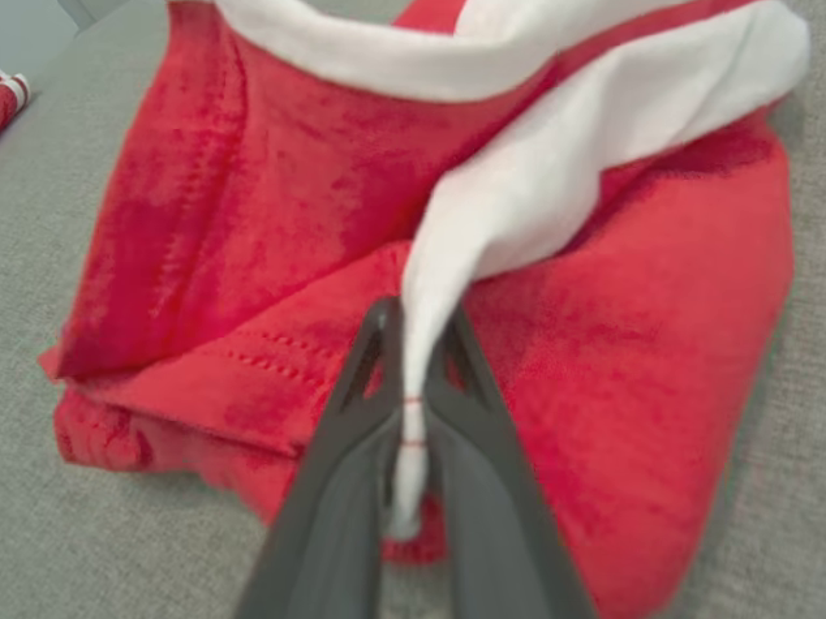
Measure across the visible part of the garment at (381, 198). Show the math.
Real size ≈ 12.3 cm
Endpoints: (132, 126), (776, 314)
Apparent size = √((776 - 132)² + (314 - 126)²) = 671 px
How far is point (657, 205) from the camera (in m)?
0.122
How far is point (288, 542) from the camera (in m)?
0.064
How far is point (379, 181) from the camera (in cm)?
11.2
